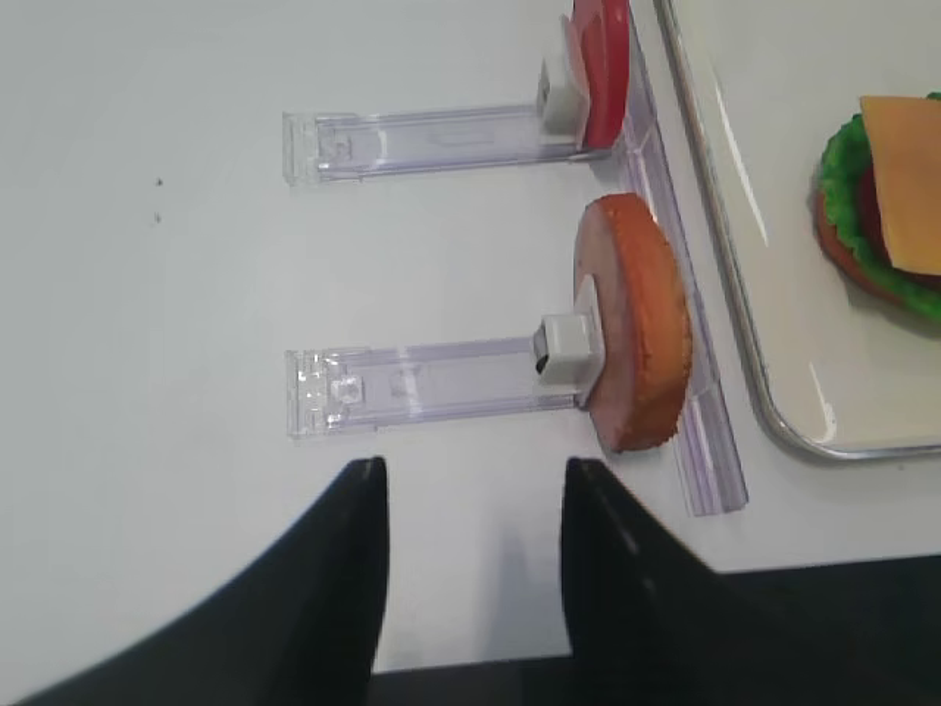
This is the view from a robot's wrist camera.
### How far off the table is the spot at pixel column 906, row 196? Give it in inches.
1.9in

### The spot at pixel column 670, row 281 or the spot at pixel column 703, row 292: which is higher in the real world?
the spot at pixel column 670, row 281

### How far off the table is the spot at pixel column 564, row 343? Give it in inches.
1.8in

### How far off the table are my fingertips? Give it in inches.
7.0in

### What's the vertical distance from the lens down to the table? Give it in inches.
11.9in

